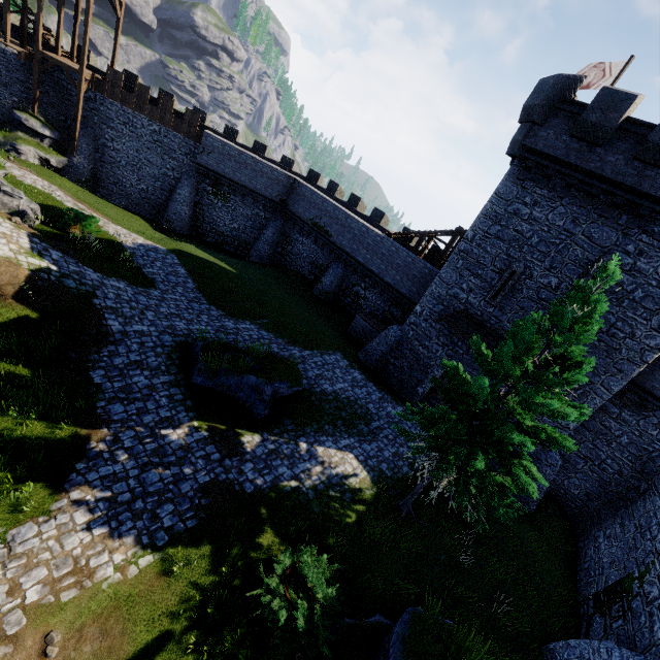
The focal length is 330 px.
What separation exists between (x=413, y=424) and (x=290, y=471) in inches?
348

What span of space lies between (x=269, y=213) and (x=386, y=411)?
71.4 feet

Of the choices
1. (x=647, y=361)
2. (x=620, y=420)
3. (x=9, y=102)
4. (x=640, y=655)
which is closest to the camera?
(x=640, y=655)

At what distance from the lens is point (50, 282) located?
1218 centimetres

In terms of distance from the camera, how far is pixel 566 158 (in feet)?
47.7

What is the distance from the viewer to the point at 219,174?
2875 cm

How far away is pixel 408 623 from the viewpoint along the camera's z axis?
8125mm

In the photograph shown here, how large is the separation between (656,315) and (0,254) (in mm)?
24960

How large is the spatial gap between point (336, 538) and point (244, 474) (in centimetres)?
362

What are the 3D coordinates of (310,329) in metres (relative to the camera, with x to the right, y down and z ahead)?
(-1.25, -0.03, 21.58)

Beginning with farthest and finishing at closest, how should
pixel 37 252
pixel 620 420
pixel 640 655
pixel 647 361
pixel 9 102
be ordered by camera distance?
1. pixel 9 102
2. pixel 620 420
3. pixel 647 361
4. pixel 37 252
5. pixel 640 655

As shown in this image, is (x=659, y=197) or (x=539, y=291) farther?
(x=539, y=291)

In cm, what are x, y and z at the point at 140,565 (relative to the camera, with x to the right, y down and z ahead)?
(-456, 567, 795)

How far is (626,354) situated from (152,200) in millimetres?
35401

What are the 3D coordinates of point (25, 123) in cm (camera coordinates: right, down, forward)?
(-2307, -1565, 2498)

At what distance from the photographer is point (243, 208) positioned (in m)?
30.6

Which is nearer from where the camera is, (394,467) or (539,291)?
(394,467)

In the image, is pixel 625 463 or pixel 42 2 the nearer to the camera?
pixel 625 463

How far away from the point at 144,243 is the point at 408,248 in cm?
1938

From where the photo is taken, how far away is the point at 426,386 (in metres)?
19.7

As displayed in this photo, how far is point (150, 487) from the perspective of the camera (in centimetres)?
942

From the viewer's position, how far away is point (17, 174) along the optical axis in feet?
67.4

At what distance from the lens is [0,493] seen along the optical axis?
7.94 meters
